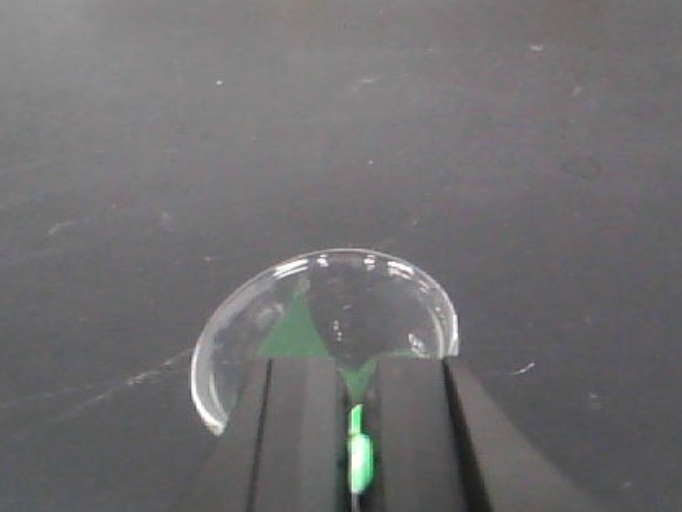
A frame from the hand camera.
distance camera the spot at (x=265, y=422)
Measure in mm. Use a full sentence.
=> The camera sees the spot at (x=265, y=422) at a depth of 97 mm.
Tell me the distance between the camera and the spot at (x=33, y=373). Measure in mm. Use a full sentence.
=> From the viewpoint of this photo, the spot at (x=33, y=373) is 246 mm away.
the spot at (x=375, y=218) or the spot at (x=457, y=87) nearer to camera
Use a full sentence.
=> Of the spot at (x=375, y=218) and the spot at (x=457, y=87), the shallower in depth is the spot at (x=375, y=218).
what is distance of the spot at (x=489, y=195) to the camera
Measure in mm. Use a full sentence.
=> The spot at (x=489, y=195) is at a depth of 268 mm.
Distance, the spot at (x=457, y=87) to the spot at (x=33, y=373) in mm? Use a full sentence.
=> distance from the spot at (x=457, y=87) to the spot at (x=33, y=373) is roughly 187 mm
